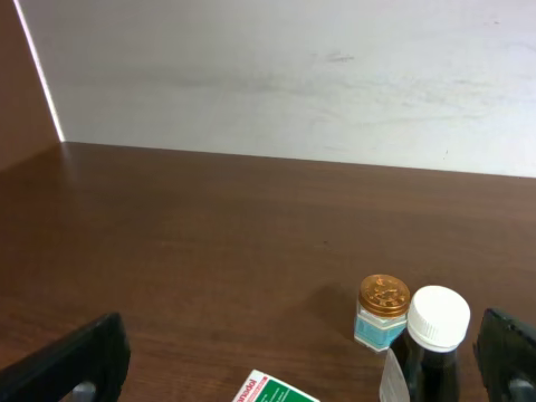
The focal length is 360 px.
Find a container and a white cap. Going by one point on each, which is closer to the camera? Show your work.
Container: pixel (383, 300), depth ≈ 27.5 cm
White cap: pixel (440, 313), depth ≈ 18.8 cm
Comparison: 18.8 < 27.5
Answer: white cap
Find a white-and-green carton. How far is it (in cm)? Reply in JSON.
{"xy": [264, 384], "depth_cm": 23.8}
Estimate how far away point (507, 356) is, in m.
0.082
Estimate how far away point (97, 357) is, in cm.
8.1
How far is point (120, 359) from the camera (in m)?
0.091
